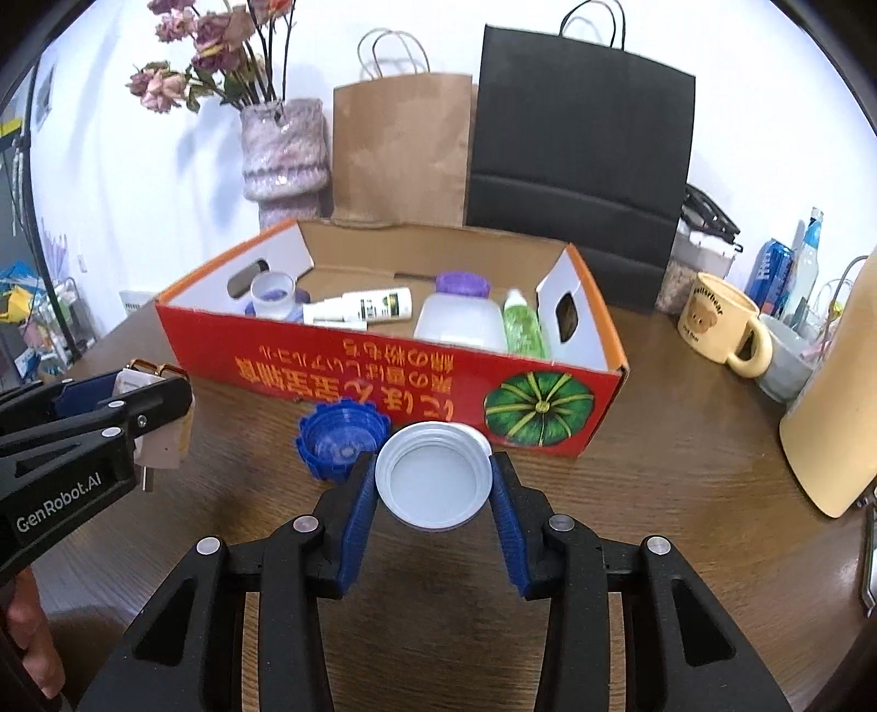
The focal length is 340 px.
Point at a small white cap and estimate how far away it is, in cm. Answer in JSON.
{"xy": [516, 300], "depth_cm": 29.3}
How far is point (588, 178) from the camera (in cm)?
29.4
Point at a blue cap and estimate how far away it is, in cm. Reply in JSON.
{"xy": [345, 429], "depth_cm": 19.1}
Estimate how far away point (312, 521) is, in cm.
7.4
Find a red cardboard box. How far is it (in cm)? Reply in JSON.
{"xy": [549, 406], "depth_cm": 16.7}
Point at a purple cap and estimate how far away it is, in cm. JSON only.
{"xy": [449, 282], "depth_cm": 32.3}
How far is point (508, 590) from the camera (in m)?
0.129
